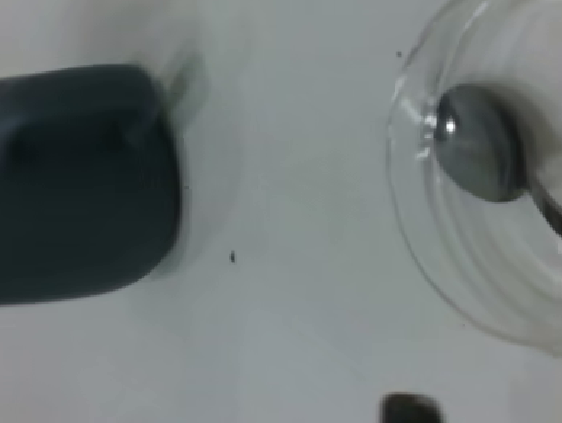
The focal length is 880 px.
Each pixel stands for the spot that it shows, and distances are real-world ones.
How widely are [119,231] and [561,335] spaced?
0.613 feet

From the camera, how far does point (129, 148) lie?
1.118ft

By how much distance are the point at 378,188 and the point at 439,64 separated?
0.043 metres

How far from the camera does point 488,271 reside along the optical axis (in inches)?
8.76

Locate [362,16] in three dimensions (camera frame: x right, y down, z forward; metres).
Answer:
(0.023, -0.055, 0.249)

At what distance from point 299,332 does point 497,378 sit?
0.089 meters

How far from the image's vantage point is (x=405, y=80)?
23.8cm

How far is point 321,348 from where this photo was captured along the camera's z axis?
0.292 metres

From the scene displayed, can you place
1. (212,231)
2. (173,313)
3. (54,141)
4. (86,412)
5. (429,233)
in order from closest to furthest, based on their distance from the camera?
(429,233), (54,141), (212,231), (173,313), (86,412)

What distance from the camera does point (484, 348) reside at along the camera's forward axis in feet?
0.749

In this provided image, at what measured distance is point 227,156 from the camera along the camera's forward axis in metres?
0.325

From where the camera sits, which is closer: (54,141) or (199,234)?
(54,141)

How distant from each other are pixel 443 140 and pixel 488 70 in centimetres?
2.0

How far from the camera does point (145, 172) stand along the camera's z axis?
34.5 centimetres

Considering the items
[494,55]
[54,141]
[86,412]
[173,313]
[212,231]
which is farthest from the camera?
[86,412]

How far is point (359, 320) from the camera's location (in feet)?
0.890

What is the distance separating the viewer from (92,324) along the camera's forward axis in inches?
18.69

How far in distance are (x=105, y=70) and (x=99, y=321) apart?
18.5 cm

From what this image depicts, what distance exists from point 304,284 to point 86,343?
0.231m

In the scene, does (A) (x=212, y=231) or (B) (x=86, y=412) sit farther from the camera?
(B) (x=86, y=412)

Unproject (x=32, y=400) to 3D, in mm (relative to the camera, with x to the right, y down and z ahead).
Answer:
(-168, 128, 598)

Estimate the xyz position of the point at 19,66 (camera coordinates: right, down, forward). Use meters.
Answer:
(-0.150, -0.084, 0.509)

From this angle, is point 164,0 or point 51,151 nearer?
point 51,151
